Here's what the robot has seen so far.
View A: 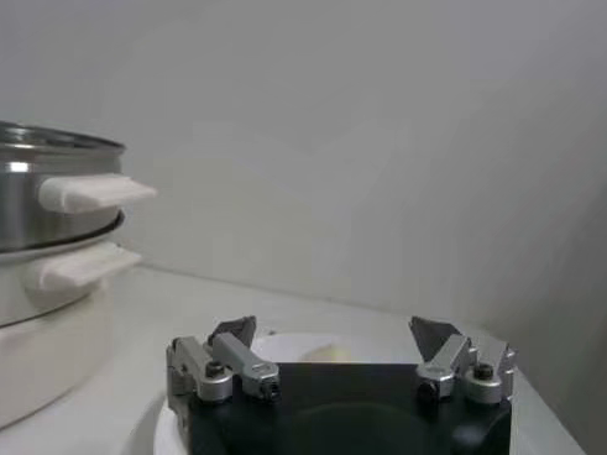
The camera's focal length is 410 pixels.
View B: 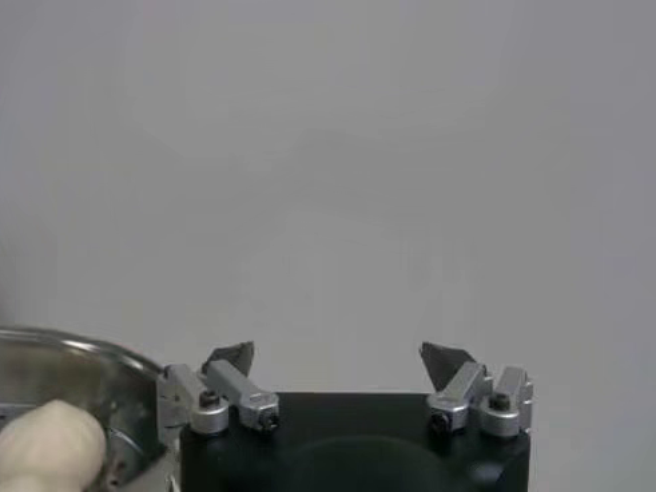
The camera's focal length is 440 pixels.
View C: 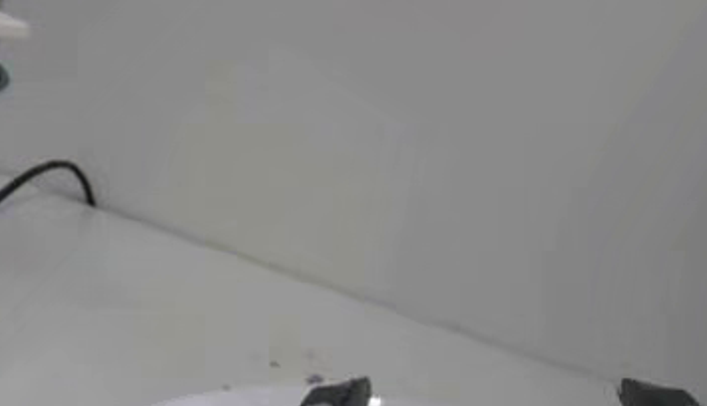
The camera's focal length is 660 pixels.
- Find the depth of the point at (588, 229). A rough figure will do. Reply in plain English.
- I'd say 542 mm.
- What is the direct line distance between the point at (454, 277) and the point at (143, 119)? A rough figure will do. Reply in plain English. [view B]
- Straight line: 574 mm.
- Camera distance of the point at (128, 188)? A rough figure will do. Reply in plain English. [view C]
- Maybe 681 mm.
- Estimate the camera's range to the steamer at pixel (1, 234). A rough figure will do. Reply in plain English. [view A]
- About 270 mm.
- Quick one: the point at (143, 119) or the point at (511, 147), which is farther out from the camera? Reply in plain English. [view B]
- The point at (143, 119), I'd say.
